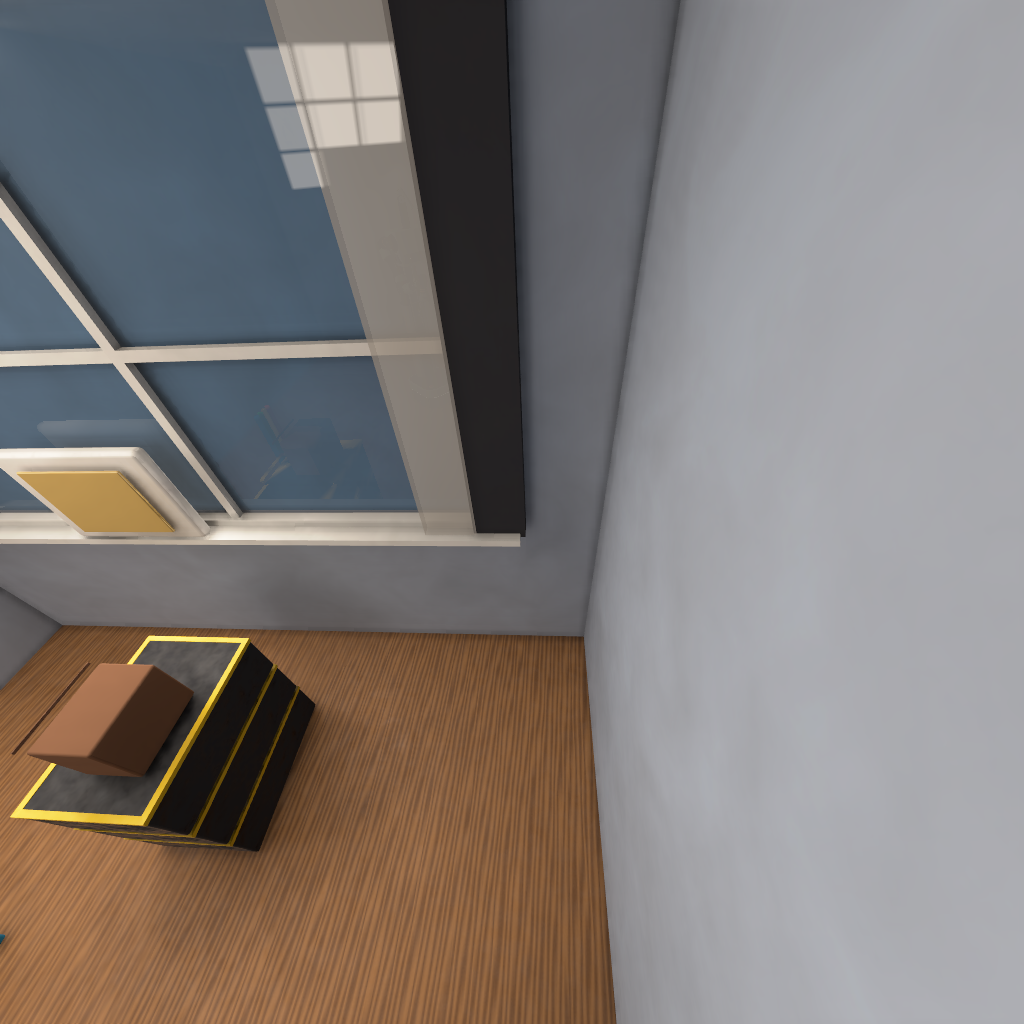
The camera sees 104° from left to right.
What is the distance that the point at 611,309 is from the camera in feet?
3.399

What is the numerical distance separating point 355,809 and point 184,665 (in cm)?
92.4

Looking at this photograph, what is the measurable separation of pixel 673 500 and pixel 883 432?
0.446m

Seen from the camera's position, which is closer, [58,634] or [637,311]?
[637,311]

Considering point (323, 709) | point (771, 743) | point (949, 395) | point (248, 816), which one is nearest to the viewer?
point (949, 395)

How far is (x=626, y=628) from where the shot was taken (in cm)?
112.0

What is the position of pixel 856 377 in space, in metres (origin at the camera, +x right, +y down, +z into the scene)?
(0.265, -0.103, 0.304)

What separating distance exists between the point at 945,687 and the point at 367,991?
2.023 meters

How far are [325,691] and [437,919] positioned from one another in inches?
43.03

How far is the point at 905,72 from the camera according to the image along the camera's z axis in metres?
0.263

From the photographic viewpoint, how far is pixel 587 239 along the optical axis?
0.933 meters

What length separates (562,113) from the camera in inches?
31.07

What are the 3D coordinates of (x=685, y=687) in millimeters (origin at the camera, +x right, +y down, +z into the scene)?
(291, 294, 664)

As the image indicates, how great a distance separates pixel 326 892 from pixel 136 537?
62.60 inches

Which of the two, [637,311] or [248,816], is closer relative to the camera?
[637,311]

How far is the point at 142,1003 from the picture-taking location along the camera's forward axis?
1.349 m

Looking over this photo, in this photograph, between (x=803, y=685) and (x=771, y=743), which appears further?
(x=771, y=743)

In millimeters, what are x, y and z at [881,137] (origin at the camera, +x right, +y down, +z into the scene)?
(263, -266, 282)

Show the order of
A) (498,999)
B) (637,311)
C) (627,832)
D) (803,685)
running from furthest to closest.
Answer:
(498,999) → (627,832) → (637,311) → (803,685)

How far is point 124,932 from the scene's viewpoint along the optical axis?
1.474 metres

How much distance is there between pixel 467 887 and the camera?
1.514 metres

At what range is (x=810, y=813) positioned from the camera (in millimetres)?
356

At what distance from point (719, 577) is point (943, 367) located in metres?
0.347
